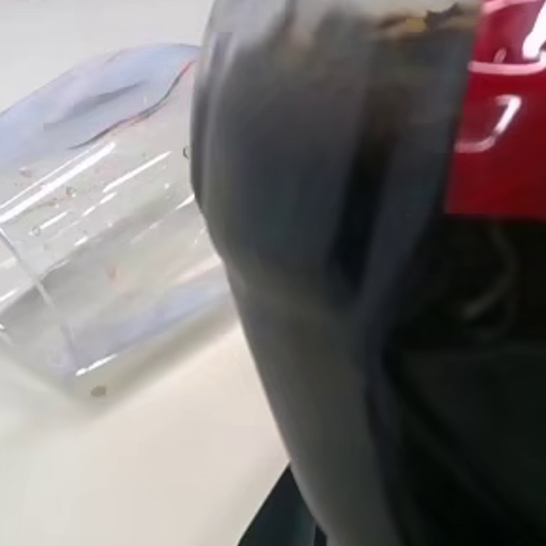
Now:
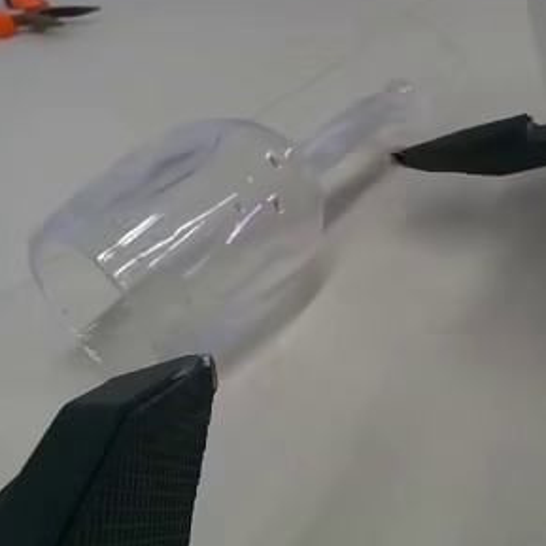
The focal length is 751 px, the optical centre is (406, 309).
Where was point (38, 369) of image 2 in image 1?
out of view
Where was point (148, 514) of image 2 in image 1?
on the gripper
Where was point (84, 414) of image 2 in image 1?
on the gripper
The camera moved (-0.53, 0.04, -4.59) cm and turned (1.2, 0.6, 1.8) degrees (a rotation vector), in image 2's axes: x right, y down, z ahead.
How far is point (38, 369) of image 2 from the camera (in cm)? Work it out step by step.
In image 1: out of view, so can't triangulate
Depth ≈ 26.1 cm
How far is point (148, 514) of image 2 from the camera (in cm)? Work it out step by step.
In image 1: it moves with the camera, so can't triangulate
Depth ≈ 7.7 cm
